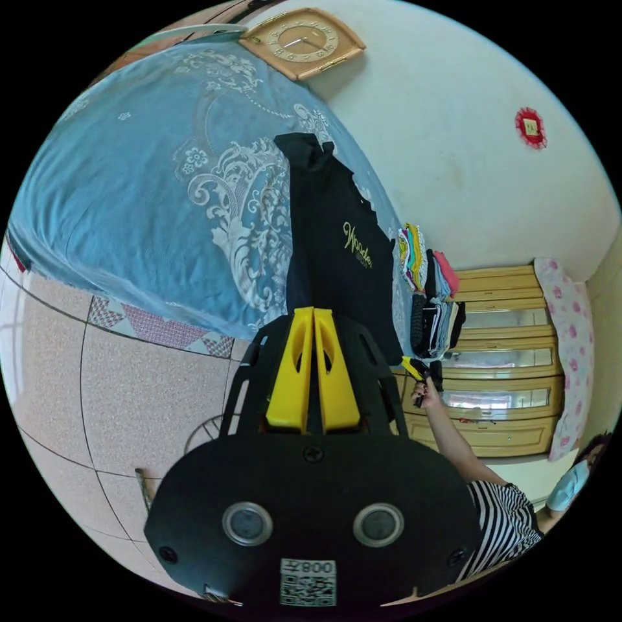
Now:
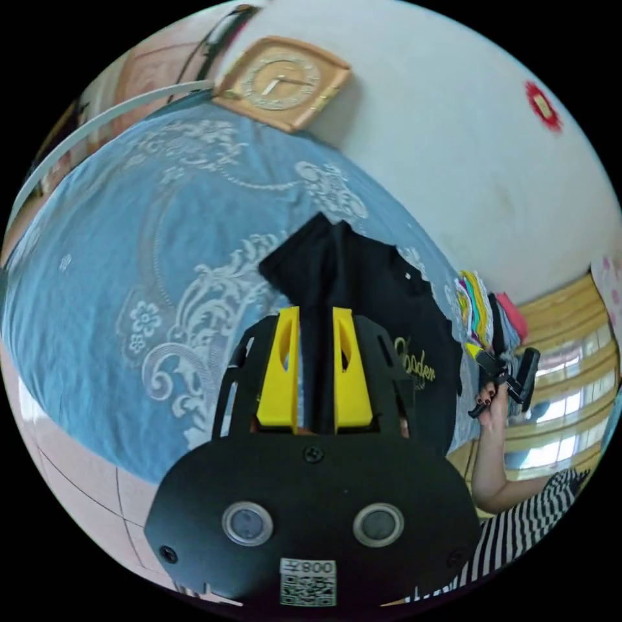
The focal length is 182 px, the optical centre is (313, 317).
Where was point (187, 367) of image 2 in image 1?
[221, 190]
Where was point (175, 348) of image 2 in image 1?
[215, 178]
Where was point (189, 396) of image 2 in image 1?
[219, 208]
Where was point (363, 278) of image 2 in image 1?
[329, 186]
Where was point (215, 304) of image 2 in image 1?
[242, 164]
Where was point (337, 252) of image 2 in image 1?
[316, 165]
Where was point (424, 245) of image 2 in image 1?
[377, 191]
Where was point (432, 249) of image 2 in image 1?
[383, 197]
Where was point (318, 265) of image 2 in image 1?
[304, 166]
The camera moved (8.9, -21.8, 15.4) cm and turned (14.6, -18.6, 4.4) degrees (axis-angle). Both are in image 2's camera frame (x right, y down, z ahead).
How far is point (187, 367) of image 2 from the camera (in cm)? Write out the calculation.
Match in image 1: (221, 190)
Lens distortion: too large to triangulate
Estimated depth ≈ 21.1 cm
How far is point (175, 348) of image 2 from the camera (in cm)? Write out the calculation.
Match in image 1: (215, 178)
Lens distortion: too large to triangulate
Estimated depth ≈ 20.9 cm
